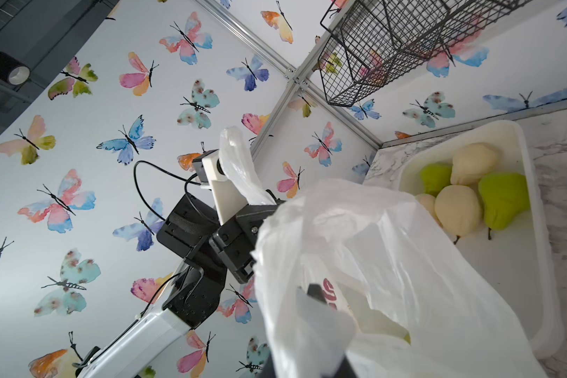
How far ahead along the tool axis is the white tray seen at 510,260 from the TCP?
Roughly 204 millimeters.
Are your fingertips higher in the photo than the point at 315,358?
Yes.
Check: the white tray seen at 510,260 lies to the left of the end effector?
No.
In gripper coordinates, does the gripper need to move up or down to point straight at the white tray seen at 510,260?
Shift down.
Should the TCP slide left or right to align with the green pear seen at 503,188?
From what I can see, right.
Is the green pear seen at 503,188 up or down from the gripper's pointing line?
You'd move down.
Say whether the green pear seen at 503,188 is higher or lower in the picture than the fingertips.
In the picture, the green pear seen at 503,188 appears higher than the fingertips.
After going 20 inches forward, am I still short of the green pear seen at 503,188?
No.
